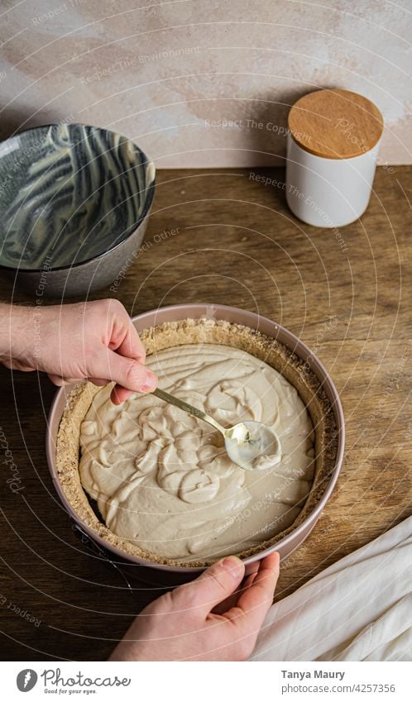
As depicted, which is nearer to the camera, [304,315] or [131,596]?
[131,596]

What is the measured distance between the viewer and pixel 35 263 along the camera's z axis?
105 cm

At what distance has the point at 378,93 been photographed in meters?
1.07

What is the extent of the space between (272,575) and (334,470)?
0.14 m

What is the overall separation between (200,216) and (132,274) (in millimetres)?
152

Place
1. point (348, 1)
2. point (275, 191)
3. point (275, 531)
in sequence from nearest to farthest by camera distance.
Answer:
point (275, 531) < point (348, 1) < point (275, 191)

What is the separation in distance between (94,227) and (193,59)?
11.1 inches

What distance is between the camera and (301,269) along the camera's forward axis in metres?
1.05

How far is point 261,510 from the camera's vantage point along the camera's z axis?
2.68ft

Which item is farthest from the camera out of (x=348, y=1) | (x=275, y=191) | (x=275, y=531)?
(x=275, y=191)

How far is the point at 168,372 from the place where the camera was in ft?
3.04

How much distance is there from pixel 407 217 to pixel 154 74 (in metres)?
0.44

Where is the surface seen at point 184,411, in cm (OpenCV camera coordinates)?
(-3, 7, 88)

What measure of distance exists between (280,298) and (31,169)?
41 centimetres

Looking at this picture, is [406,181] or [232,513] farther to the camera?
[406,181]

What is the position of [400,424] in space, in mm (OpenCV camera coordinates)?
(250, 94, 914)

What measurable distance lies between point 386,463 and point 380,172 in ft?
1.66

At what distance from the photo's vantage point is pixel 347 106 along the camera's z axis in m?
1.02

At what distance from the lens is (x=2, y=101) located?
3.59 ft

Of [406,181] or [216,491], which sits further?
[406,181]

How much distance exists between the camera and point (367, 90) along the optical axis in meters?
1.07

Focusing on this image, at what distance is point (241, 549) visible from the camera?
793mm

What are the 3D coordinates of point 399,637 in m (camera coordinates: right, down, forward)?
(0.21, 0.31, 0.76)
